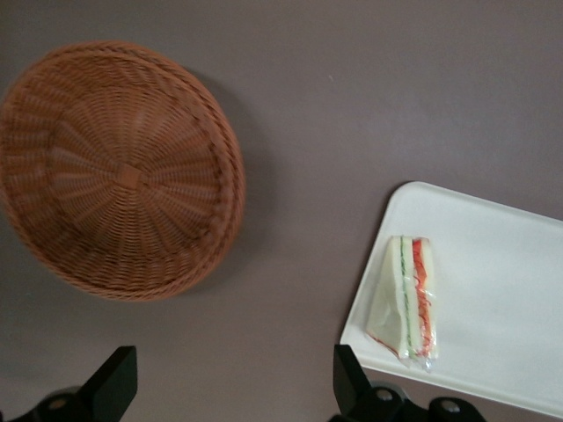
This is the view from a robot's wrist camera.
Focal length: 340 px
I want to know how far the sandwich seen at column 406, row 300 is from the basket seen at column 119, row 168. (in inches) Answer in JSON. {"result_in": 15.1}
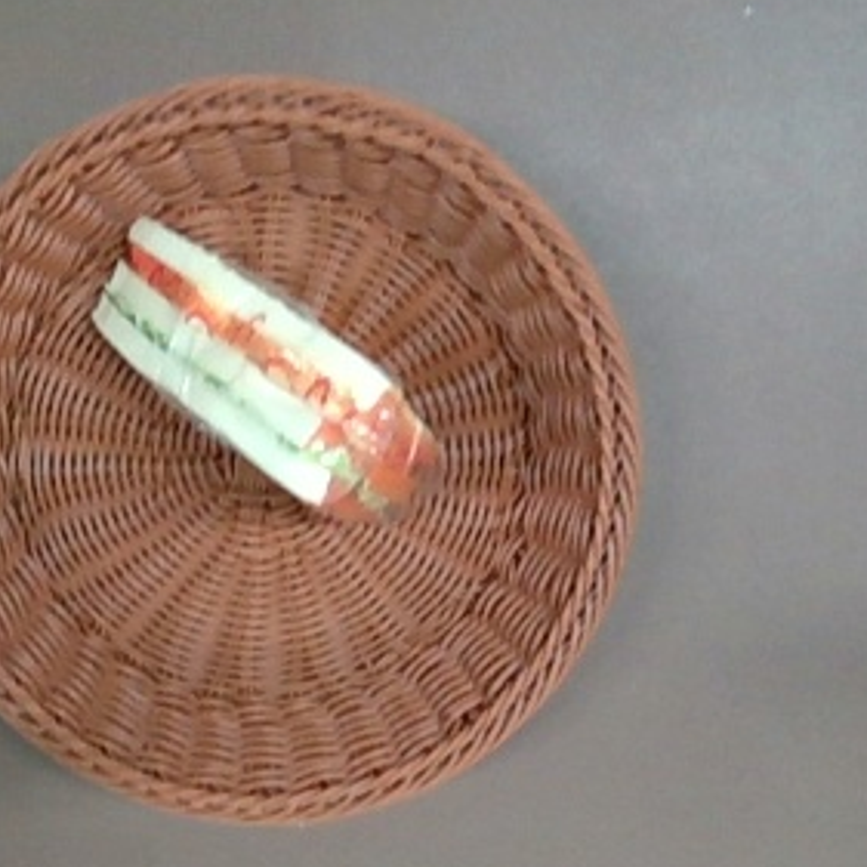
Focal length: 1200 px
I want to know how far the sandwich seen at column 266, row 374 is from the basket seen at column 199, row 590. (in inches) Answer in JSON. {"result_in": 5.5}
